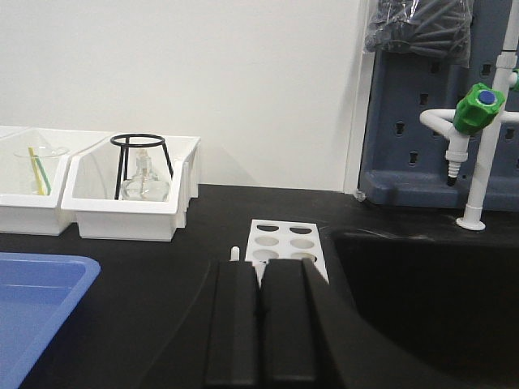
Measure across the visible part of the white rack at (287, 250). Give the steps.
Actual size ≈ 6.9 cm
Edge pixels: (247, 249), (322, 251)
Size in the image = √((322 - 247)² + (251 - 249)²) = 75 px
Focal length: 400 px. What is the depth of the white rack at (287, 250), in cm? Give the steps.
Depth = focal length · actual size / size in the image = 400 · 6.9 / 75 = 36.8 cm
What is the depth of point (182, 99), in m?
0.782
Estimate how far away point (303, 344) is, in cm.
8.2
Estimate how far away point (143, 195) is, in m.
0.624
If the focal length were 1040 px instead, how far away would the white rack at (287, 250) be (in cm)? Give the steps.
Depth = focal length · actual size / size in the image = 1040 · 6.9 / 75 = 95.7 cm
